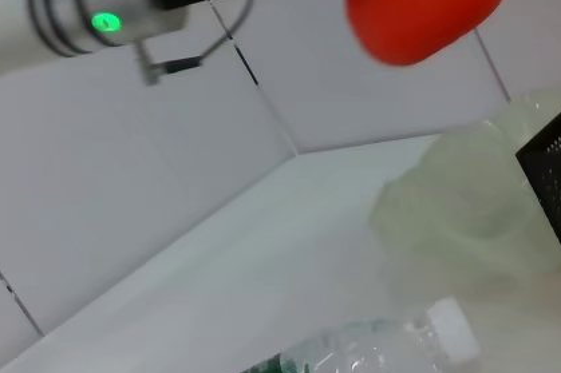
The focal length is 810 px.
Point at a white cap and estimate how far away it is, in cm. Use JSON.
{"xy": [459, 345], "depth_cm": 41.3}
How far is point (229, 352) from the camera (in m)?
0.64
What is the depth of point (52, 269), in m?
0.97
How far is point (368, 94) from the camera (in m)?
0.93
